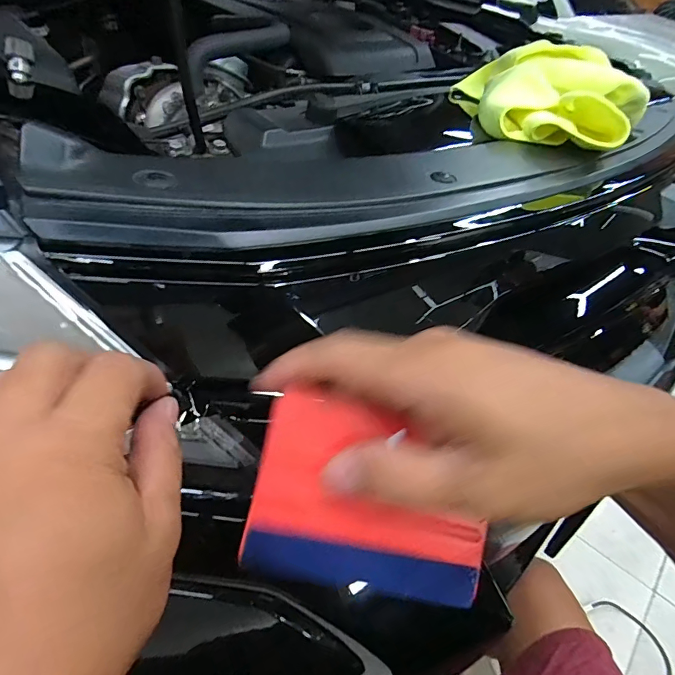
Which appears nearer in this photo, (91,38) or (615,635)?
(91,38)

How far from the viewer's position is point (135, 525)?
0.137m

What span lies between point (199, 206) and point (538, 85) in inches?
15.94

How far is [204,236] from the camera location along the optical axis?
0.229 m

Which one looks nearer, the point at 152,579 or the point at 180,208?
the point at 152,579

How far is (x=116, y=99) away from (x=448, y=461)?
63.7 cm

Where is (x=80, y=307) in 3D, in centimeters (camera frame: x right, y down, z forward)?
(-12.1, -1.4, 20.6)

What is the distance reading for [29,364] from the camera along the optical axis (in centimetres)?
15.2

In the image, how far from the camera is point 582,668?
0.526m

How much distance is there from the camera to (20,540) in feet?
0.381

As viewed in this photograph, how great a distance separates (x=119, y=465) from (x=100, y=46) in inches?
42.12

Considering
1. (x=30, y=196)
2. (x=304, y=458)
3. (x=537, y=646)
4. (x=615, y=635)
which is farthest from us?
(x=615, y=635)

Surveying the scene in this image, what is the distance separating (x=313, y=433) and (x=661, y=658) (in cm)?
125.0

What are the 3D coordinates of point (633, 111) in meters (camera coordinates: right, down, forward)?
(0.343, -0.262, 0.506)

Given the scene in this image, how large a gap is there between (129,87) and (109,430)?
0.588 metres

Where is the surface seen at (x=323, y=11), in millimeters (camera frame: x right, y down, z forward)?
(-27, -627, 840)

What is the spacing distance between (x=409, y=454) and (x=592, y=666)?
0.581 metres

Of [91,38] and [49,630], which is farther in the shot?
[91,38]

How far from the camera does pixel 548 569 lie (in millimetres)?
663

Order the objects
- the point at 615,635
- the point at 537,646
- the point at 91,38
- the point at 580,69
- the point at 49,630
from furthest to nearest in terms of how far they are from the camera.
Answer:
the point at 615,635, the point at 91,38, the point at 537,646, the point at 580,69, the point at 49,630

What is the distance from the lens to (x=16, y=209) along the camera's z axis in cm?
20.5

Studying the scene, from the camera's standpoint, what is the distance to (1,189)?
209mm

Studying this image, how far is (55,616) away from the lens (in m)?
0.115
